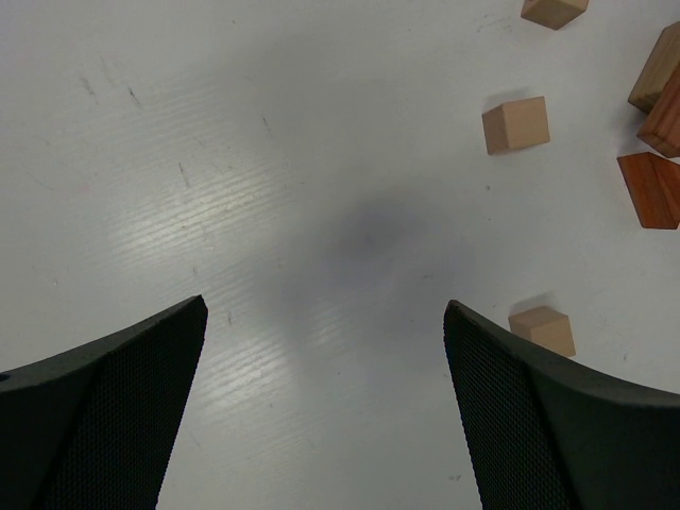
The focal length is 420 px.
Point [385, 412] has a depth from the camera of 309 mm.
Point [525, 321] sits 298 mm from the camera.
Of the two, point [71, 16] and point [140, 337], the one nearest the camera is point [140, 337].
